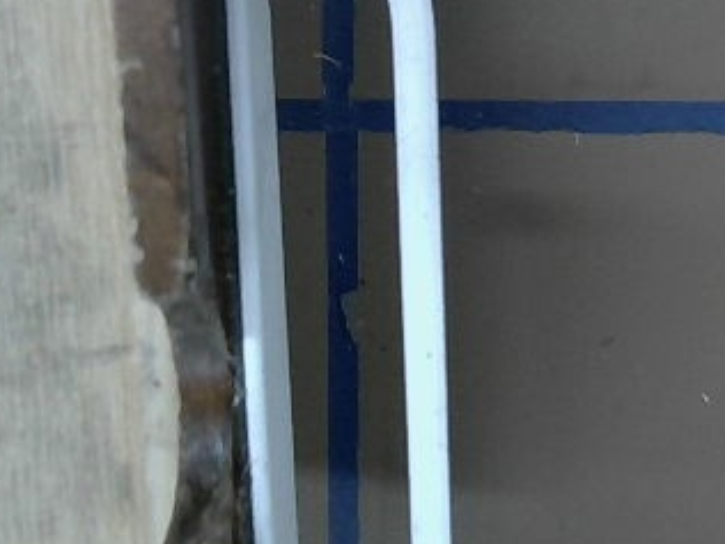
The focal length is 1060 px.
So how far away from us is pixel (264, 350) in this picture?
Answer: Approximately 18.4 centimetres.
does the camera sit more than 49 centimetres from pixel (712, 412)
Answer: No.
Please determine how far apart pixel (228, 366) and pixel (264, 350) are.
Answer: Approximately 0.9 centimetres.
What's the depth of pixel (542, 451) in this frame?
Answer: Approximately 32.9 centimetres.
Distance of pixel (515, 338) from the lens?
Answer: Approximately 32.5 centimetres.
